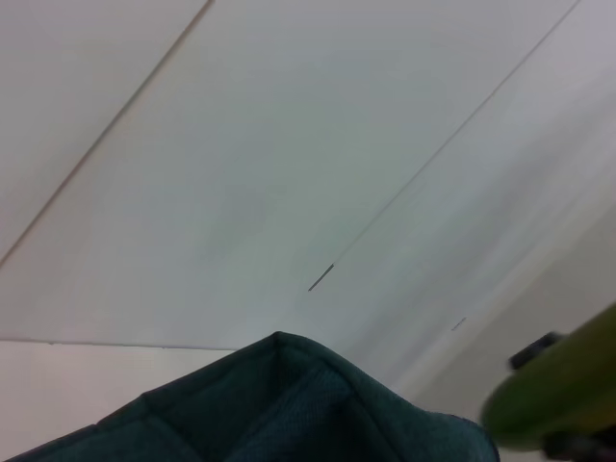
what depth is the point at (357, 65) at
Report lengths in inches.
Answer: 17.8 in
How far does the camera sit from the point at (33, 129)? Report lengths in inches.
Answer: 12.5 in
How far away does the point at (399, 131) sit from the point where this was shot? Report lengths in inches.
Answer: 22.2 in
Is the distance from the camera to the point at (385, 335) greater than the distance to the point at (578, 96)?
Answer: yes
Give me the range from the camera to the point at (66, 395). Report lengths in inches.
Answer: 16.8 in
